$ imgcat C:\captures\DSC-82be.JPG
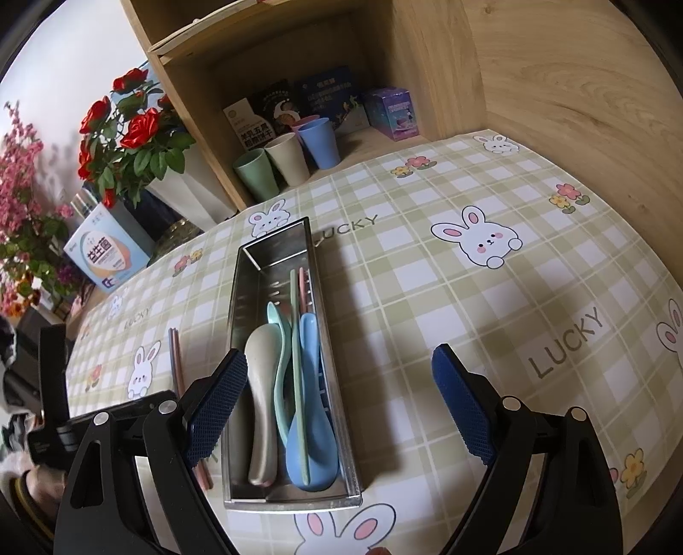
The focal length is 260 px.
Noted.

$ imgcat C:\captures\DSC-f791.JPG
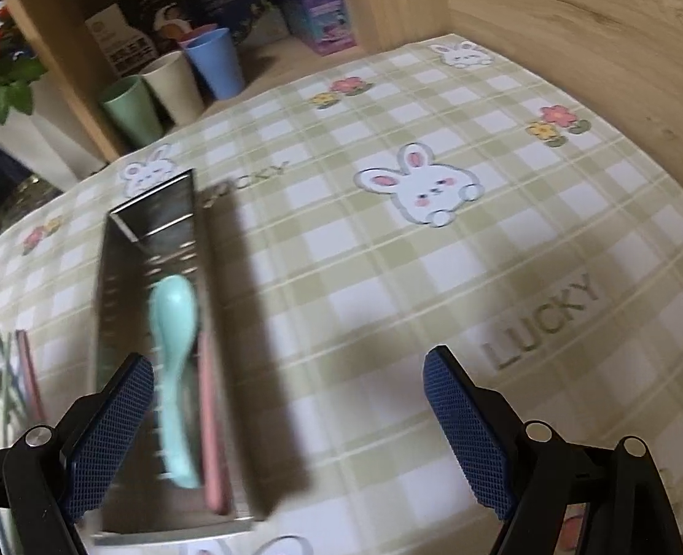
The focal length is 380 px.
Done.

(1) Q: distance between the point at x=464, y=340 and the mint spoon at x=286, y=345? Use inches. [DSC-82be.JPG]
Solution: 5.8
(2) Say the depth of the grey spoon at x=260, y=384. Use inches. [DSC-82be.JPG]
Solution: 7.8
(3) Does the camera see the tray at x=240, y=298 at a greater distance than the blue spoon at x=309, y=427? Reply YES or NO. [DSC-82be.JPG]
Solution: YES
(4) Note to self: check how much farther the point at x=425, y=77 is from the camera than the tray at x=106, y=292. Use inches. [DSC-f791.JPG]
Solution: 5.9
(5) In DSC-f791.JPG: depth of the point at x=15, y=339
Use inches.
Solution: 11.2
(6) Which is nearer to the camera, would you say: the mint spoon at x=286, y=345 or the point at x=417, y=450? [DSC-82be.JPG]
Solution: point at x=417, y=450
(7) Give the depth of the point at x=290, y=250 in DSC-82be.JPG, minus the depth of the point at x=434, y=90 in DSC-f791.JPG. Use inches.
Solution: -2.1
